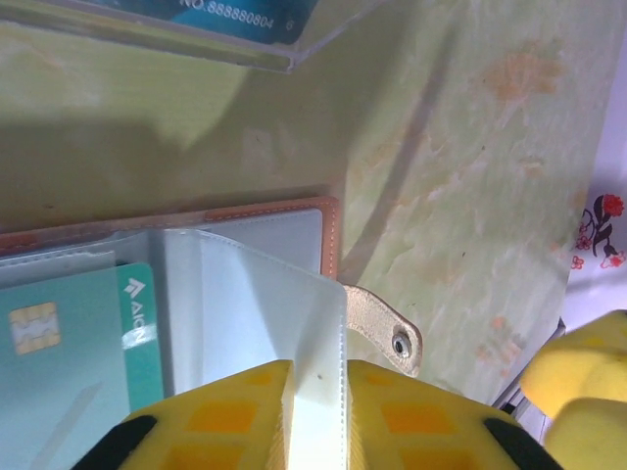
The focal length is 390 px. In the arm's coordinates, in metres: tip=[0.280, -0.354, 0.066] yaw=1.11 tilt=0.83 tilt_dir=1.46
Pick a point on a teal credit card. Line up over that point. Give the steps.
Teal credit card: pixel (81, 361)
Where the gripper would land: (317, 354)
Error right in the picture: about -0.043 m
Error up in the picture: about -0.001 m
Picture right, in the arm's axes = (cos(yaw), sin(yaw)) = (cos(1.11), sin(1.11)) = (0.445, 0.896)
Picture up, in the arm's axes = (-sin(yaw), cos(yaw)) = (-0.896, 0.445)
Move = error right * picture right + error up * picture up = -0.043 * (0.445, 0.896) + (-0.001) * (-0.896, 0.445) = (-0.018, -0.039) m
New position = tip + move = (0.280, -0.354) + (-0.018, -0.039) = (0.262, -0.393) m
Distance to move = sqrt((-0.018)^2 + (-0.039)^2) = 0.043 m
Lined up before moving (within 0.02 m)? 0.043 >= 0.02, so no
